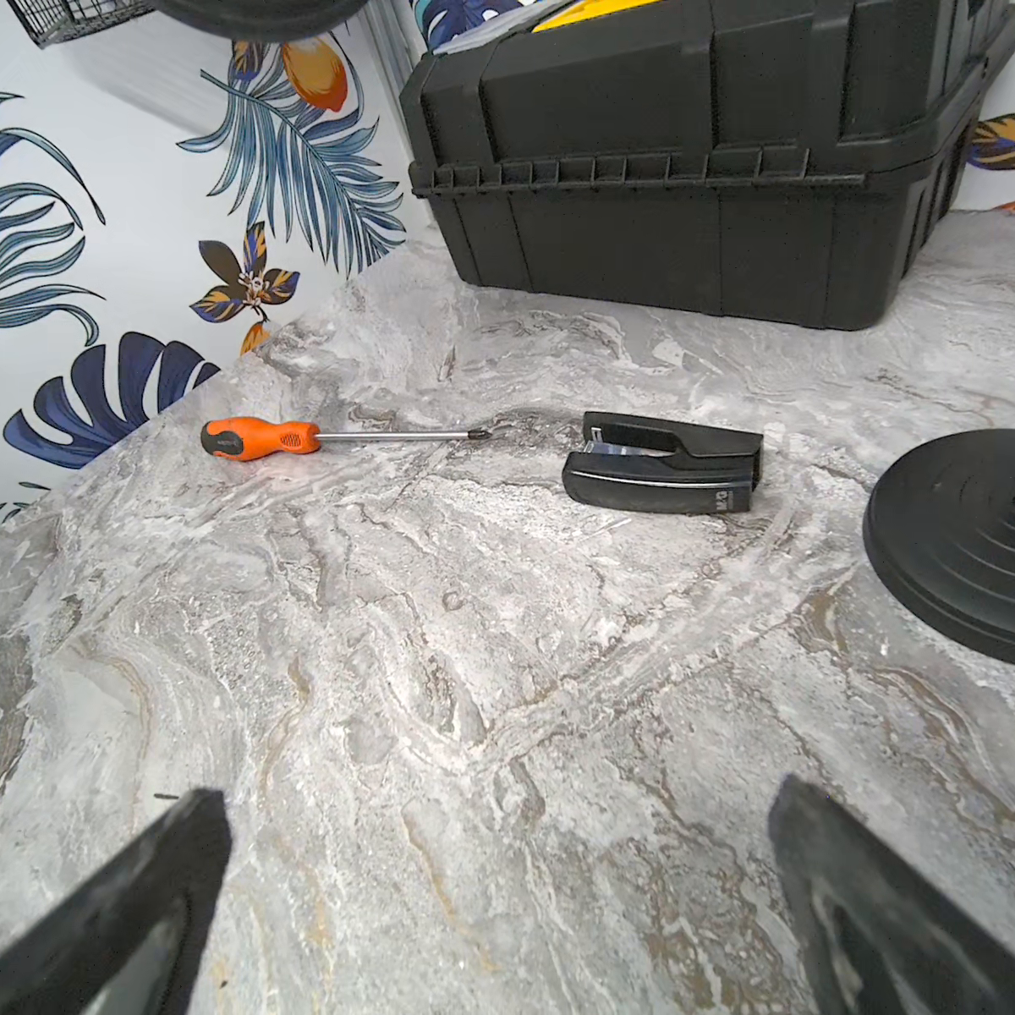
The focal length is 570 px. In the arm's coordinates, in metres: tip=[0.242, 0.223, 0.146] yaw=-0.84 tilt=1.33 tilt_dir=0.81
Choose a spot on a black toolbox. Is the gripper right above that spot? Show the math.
Black toolbox: at (716, 156)
Spot straight below the gripper: (626, 1002)
Gap right in the picture ≈ 0.121 m
Gap up in the picture ≈ 0.349 m
Picture right, in the arm's axes = (cos(yaw), sin(yaw)) = (cos(-0.84), sin(-0.84)) = (0.667, -0.745)
Picture up, in the arm's axes = (-sin(yaw), cos(yaw)) = (0.745, 0.667)
Move = gap right × picture right + gap up × picture up = 0.121 × (0.667, -0.745) + 0.349 × (0.745, 0.667) = (0.341, 0.143) m
Target = tip + move = (0.242, 0.223) + (0.341, 0.143) = (0.583, 0.366) m
Distance to move = √(0.341² + 0.143²) = 0.370 m
Lined up (within 0.02 m)? 0.370 ≥ 0.02, so no
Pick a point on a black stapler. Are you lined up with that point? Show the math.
Black stapler: at (666, 467)
Spot straight below the gripper: (626, 1002)
Gap right in the picture ≈ 0.053 m
Gap up in the picture ≈ 0.202 m
Picture right, in the arm's axes = (cos(yaw), sin(yaw)) = (cos(-0.84), sin(-0.84)) = (0.667, -0.745)
Picture up, in the arm's axes = (-sin(yaw), cos(yaw)) = (0.745, 0.667)
Move = gap right × picture right + gap up × picture up = 0.053 × (0.667, -0.745) + 0.202 × (0.745, 0.667) = (0.186, 0.095) m
Target = tip + move = (0.242, 0.223) + (0.186, 0.095) = (0.428, 0.318) m
Distance to move = √(0.186² + 0.095²) = 0.209 m
Lined up (within 0.02 m)? 0.209 ≥ 0.02, so no
